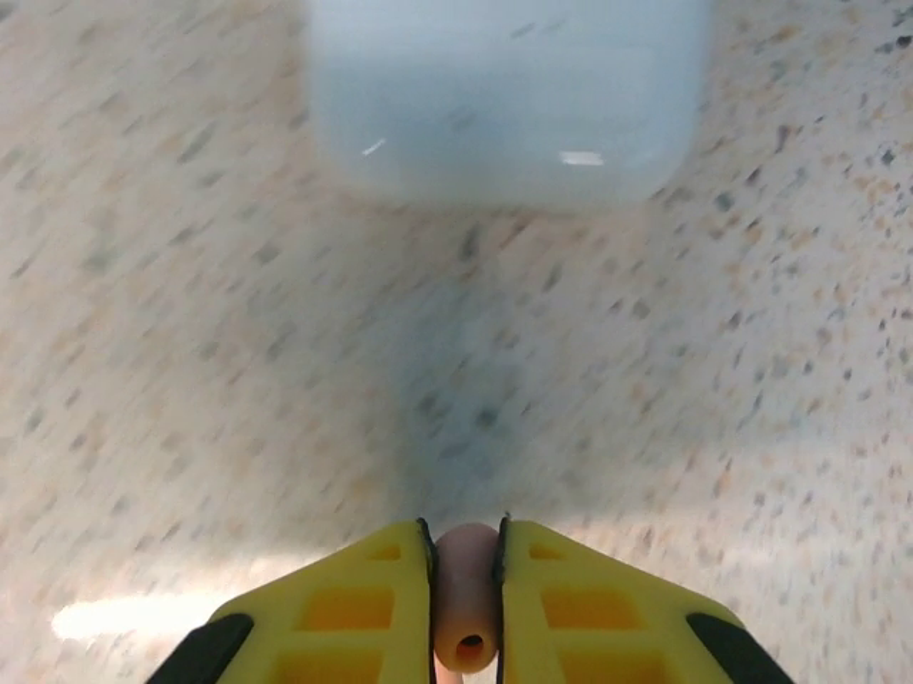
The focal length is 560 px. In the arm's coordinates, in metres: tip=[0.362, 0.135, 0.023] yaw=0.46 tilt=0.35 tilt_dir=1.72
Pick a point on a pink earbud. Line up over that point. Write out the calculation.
Pink earbud: pixel (467, 612)
Spot straight below the gripper: (466, 554)
Error right in the picture ≈ -0.001 m
Error up in the picture ≈ -0.003 m
Picture right, in the arm's axes = (cos(yaw), sin(yaw)) = (cos(0.46), sin(0.46)) = (0.896, 0.444)
Picture up, in the arm's axes = (-sin(yaw), cos(yaw)) = (-0.444, 0.896)
Move = error right × picture right + error up × picture up = -0.001 × (0.896, 0.444) + (-0.003) × (-0.444, 0.896) = (0.000, -0.003) m
New position = tip + move = (0.362, 0.135) + (0.000, -0.003) = (0.362, 0.132) m
Distance to move = √(0.000² + (-0.003)²) = 0.003 m
Lined up already (within 0.02 m)? 0.003 < 0.02, so yes
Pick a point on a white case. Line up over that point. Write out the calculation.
White case: pixel (507, 100)
Spot straight below the gripper: (466, 554)
Error right in the picture ≈ 0.006 m
Error up in the picture ≈ 0.070 m
Picture right, in the arm's axes = (cos(yaw), sin(yaw)) = (cos(0.46), sin(0.46)) = (0.896, 0.444)
Picture up, in the arm's axes = (-sin(yaw), cos(yaw)) = (-0.444, 0.896)
Move = error right × picture right + error up × picture up = 0.006 × (0.896, 0.444) + 0.070 × (-0.444, 0.896) = (-0.026, 0.065) m
New position = tip + move = (0.362, 0.135) + (-0.026, 0.065) = (0.336, 0.200) m
Distance to move = √((-0.026)² + 0.065²) = 0.070 m
Lined up already (within 0.02 m)? 0.070 ≥ 0.02, so no
